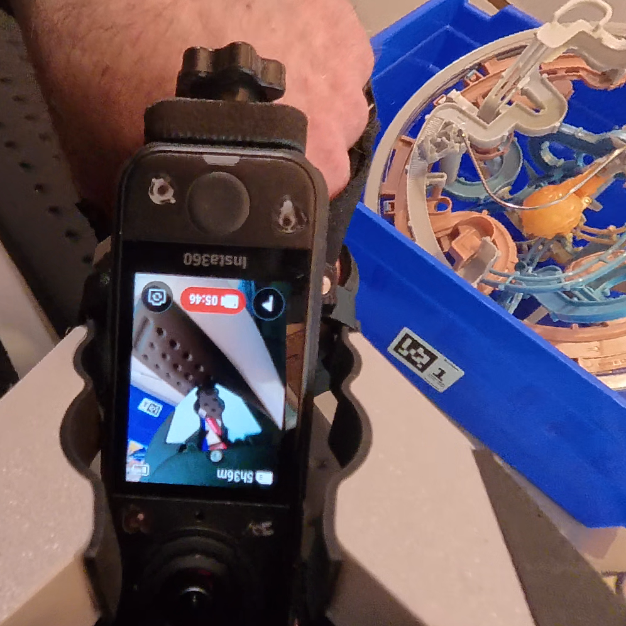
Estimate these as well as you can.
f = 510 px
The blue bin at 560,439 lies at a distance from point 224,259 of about 9.1 inches.
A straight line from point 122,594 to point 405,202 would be 10.4 inches long.
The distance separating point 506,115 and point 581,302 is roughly 4.3 inches.
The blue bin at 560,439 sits 10.8 inches from the camera.
